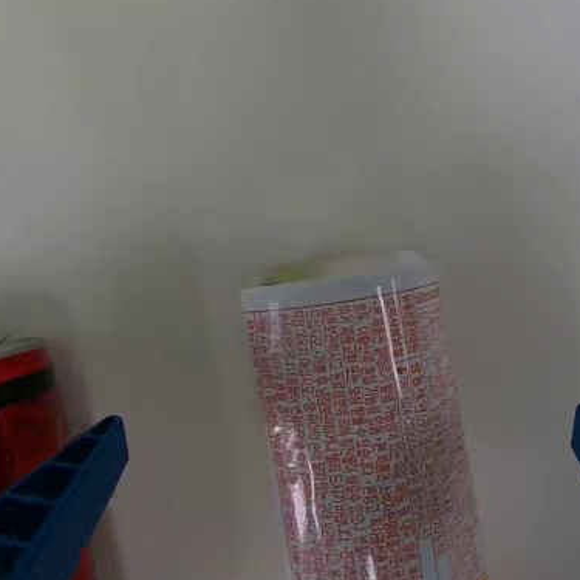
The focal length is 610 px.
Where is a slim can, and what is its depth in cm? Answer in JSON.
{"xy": [376, 483], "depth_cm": 13.6}
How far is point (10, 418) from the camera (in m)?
0.150
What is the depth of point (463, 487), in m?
0.151
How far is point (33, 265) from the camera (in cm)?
19.3
